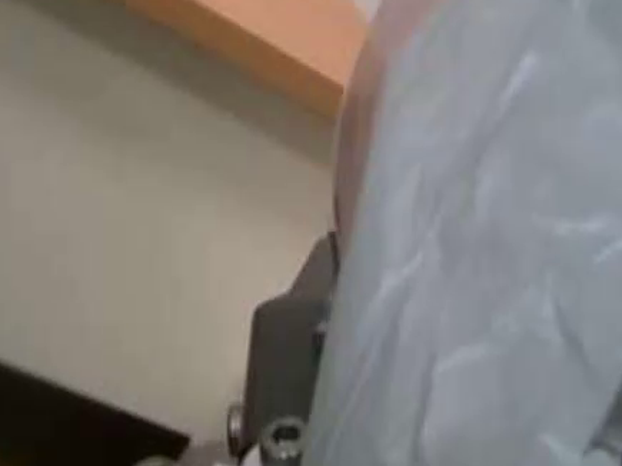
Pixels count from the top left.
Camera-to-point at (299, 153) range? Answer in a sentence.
In camera coordinates, the point at (299, 153) has a depth of 0.329m.
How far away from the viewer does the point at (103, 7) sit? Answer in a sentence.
The range from the camera to the point at (103, 7) is 0.296m.
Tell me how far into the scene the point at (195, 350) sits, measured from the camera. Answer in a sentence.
The estimated depth of the point at (195, 350) from the camera is 0.356m.
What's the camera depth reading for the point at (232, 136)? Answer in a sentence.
Measured from the camera, the point at (232, 136) is 0.323m away.
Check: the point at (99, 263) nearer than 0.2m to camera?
No
